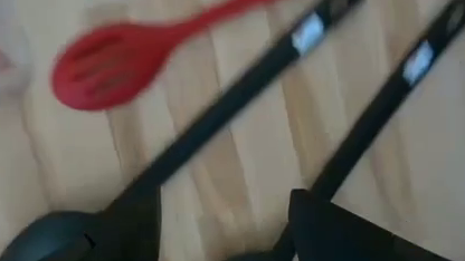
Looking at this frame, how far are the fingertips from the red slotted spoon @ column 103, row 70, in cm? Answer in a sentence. I'd put it at 17 cm.
